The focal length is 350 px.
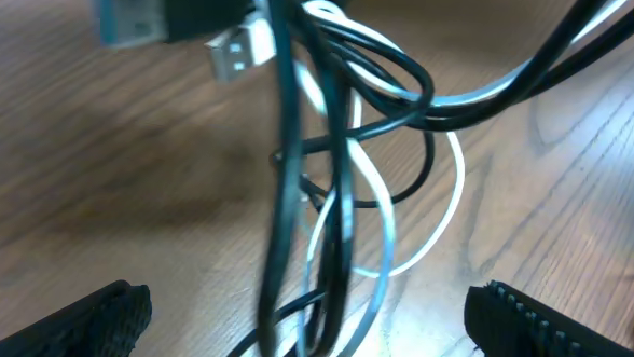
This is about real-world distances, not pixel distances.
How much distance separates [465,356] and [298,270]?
143 millimetres

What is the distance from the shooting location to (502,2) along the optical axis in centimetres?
34.7

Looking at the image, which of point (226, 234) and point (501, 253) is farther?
point (501, 253)

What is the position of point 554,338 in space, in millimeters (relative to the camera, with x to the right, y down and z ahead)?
(46, 31, 68)

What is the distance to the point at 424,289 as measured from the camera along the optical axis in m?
0.266

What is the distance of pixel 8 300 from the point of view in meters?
0.204

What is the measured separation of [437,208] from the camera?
28.3 centimetres

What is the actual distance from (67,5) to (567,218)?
0.439m

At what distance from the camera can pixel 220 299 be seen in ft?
0.760

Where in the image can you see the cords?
(329, 189)

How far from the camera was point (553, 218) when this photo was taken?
307mm

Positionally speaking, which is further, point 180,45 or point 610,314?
point 610,314

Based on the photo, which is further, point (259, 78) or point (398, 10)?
point (398, 10)

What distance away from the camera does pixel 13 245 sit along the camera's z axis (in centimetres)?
21.0

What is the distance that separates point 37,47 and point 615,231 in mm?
493

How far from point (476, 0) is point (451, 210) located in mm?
212

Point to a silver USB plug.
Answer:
(236,50)

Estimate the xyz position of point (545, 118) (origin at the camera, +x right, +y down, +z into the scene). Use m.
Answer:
(0.213, -0.056, 0.329)

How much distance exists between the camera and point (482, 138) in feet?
1.010
